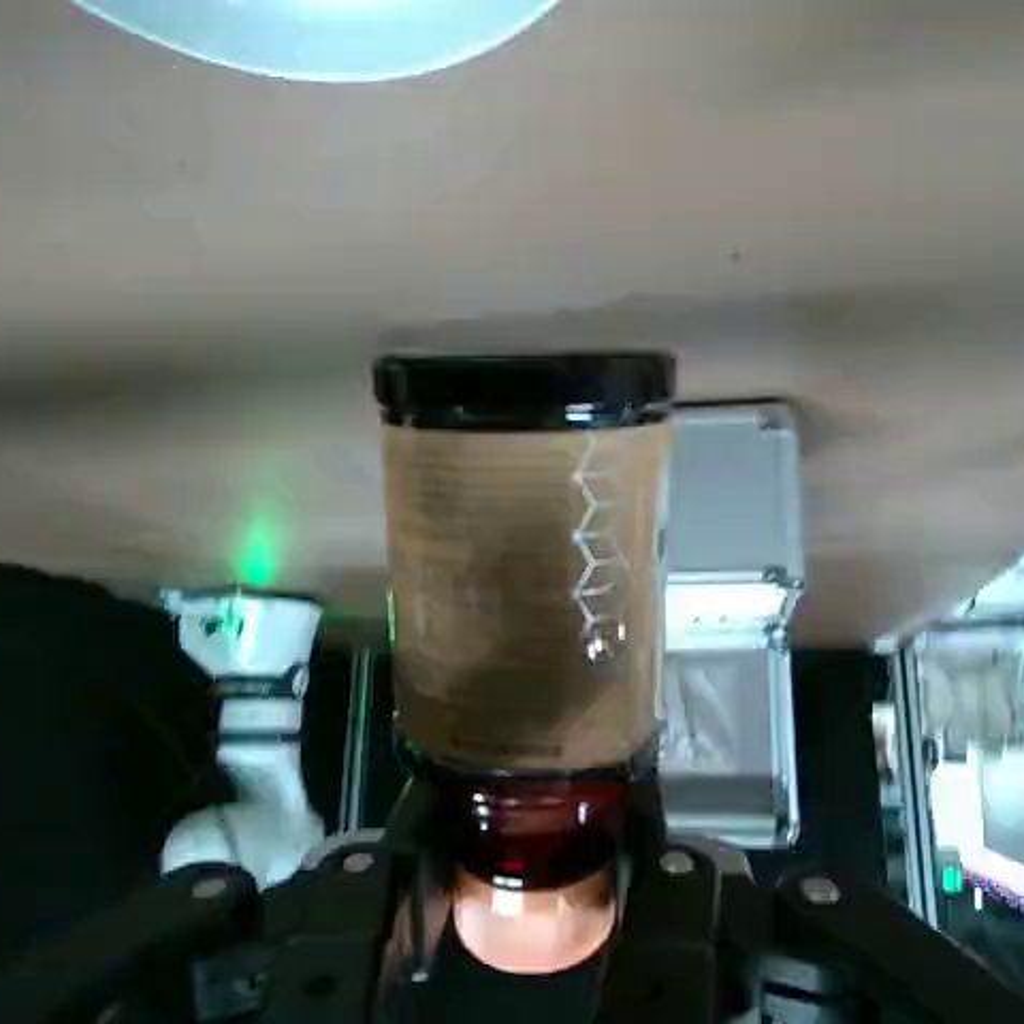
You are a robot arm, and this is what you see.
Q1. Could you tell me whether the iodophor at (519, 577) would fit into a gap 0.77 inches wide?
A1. no

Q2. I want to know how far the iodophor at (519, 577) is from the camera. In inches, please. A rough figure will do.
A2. 4 inches

